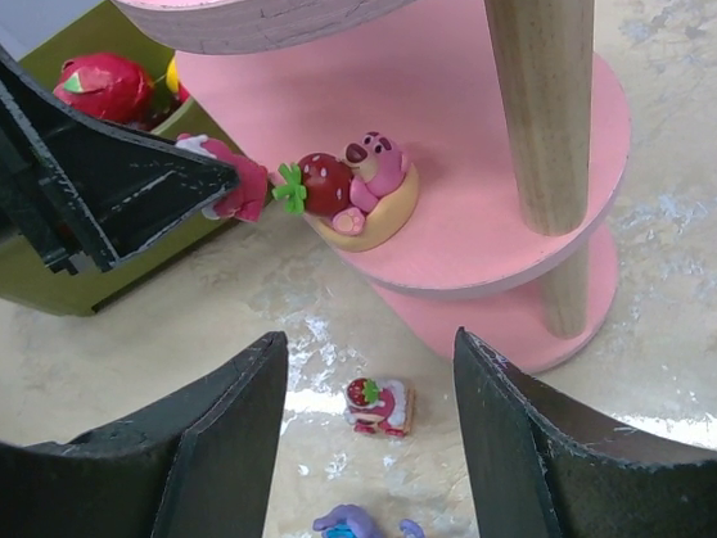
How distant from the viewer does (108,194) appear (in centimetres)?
23.6

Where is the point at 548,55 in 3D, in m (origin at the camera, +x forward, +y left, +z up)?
(0.145, -0.055, 0.062)

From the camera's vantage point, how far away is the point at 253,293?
538 mm

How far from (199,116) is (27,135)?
25.5 cm

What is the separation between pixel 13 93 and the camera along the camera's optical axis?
0.20 m

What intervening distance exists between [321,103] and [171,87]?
1.207 ft

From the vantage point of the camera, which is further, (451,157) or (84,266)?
(451,157)

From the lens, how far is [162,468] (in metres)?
0.06

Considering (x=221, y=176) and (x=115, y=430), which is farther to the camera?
(x=221, y=176)

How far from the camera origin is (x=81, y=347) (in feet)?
1.97

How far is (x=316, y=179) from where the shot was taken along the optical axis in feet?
0.77

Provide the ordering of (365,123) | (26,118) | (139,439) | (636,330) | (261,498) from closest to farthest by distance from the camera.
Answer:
(139,439)
(261,498)
(26,118)
(365,123)
(636,330)

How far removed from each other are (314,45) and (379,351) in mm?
256

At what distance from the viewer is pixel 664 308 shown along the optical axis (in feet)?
1.24

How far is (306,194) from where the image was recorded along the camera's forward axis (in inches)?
9.31

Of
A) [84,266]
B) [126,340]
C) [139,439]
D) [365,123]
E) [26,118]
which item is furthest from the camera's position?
[126,340]

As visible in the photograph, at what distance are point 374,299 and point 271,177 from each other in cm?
19.2

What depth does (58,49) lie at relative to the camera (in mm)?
605

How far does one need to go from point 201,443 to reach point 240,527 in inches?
1.27

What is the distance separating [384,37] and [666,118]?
0.28m

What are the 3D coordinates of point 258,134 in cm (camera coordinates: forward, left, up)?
(34.2, 6.7, 9.0)

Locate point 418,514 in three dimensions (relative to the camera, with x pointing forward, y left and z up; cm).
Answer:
(38.4, -4.6, -19.0)
